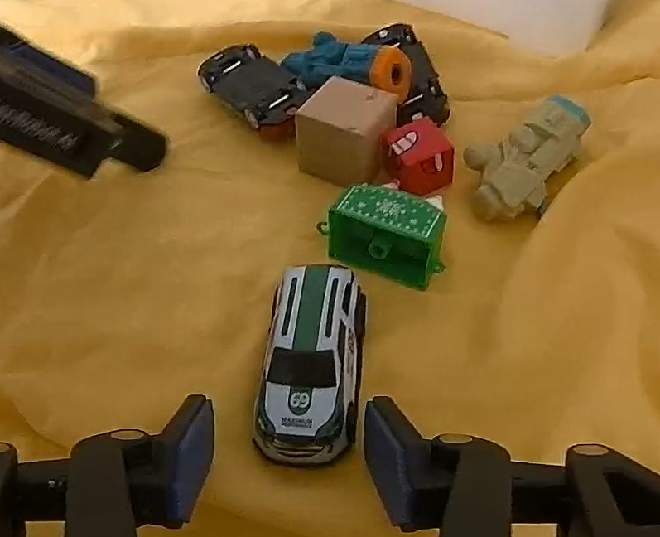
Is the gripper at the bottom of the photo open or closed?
It's open.
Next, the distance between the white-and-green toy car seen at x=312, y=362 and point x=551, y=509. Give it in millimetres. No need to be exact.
90 millimetres
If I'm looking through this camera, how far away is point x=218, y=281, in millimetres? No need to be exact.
210 millimetres
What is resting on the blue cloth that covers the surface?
The cloth is yellow, with several toys on it.
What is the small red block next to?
The small red block is next to a larger tan block.
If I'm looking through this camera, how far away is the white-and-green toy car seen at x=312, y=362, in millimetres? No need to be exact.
167 millimetres
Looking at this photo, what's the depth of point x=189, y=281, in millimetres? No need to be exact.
210 millimetres
